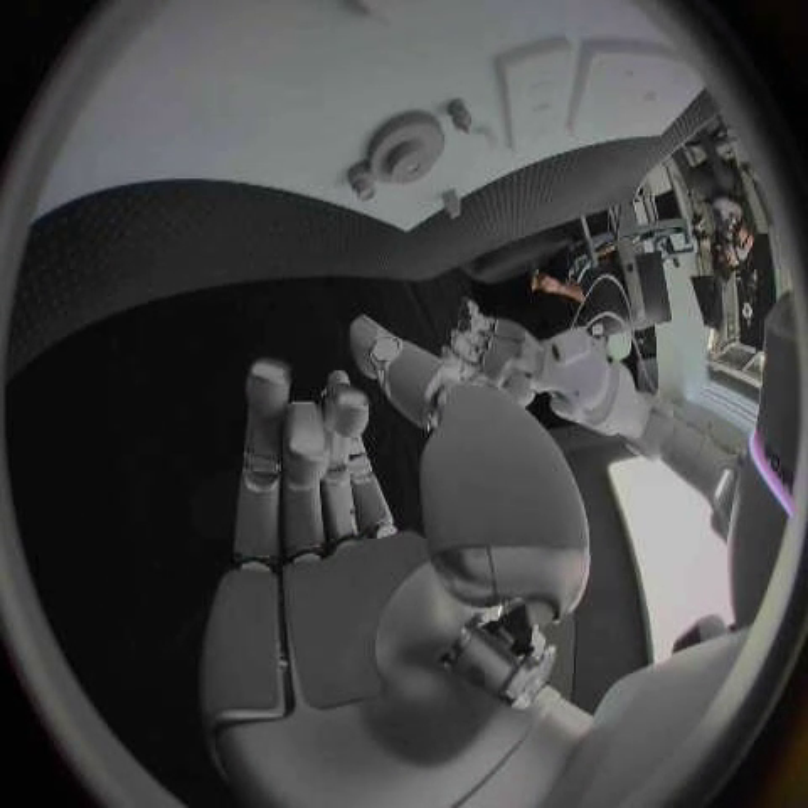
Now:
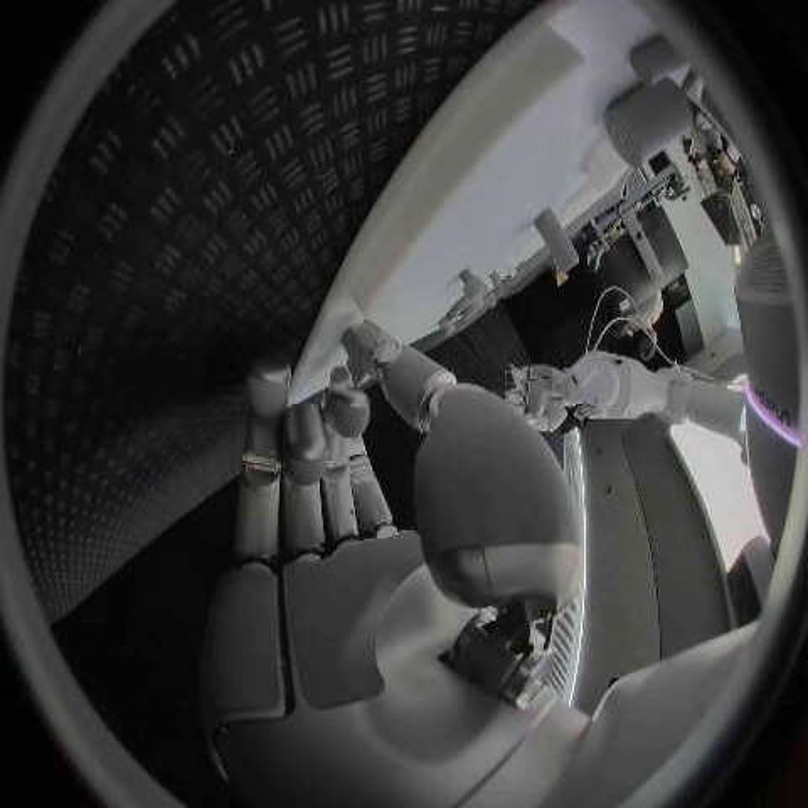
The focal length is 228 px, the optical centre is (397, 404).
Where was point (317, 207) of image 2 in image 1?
moved
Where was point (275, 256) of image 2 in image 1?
moved
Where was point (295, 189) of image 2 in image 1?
moved
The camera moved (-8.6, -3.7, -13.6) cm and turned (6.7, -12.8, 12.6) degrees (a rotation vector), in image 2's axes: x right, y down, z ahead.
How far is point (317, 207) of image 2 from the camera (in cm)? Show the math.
Match in image 1: it moved, so can't triangulate
Depth ≈ 5.5 cm
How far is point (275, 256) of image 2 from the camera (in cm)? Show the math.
Match in image 1: it moved, so can't triangulate
Depth ≈ 5.9 cm
